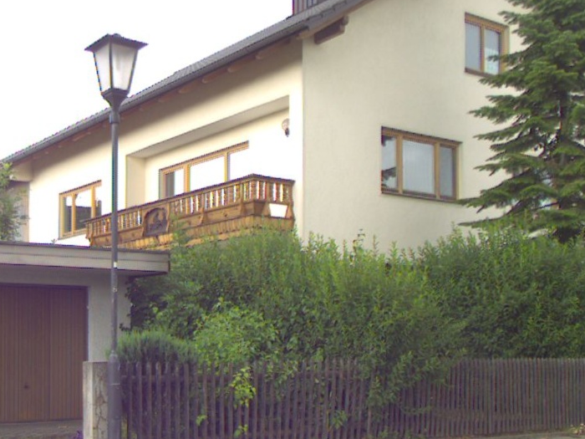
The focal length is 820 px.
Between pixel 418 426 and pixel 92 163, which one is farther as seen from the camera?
pixel 92 163

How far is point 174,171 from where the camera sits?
22.3 m

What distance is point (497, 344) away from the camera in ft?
45.8

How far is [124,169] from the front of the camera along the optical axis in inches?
831

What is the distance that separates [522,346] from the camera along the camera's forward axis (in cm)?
1401

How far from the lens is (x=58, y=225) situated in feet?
77.4

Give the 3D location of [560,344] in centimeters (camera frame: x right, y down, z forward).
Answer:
(413, 195, 1413)

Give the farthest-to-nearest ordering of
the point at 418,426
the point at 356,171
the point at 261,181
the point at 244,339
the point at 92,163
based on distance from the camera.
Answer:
the point at 92,163 > the point at 356,171 > the point at 261,181 > the point at 418,426 > the point at 244,339

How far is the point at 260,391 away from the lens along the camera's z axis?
9367mm

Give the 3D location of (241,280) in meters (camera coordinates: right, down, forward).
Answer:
(-0.76, 0.87, 12.53)

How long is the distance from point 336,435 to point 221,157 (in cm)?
1004

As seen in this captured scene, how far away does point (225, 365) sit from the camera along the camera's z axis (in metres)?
9.07

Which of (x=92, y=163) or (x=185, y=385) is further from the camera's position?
(x=92, y=163)

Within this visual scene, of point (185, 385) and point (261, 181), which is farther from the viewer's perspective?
point (261, 181)

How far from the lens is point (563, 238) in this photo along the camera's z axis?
14.2m

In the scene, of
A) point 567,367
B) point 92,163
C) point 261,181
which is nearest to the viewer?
point 567,367

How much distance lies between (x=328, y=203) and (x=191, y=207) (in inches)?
107

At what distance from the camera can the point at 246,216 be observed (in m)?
13.4

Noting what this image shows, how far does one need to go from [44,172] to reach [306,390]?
16570 mm

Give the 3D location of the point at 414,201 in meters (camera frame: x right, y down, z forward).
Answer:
(2.47, -0.32, 18.45)

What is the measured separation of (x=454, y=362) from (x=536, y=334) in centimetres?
283

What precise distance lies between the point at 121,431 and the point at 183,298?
3889 millimetres

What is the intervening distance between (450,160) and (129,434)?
1278 centimetres
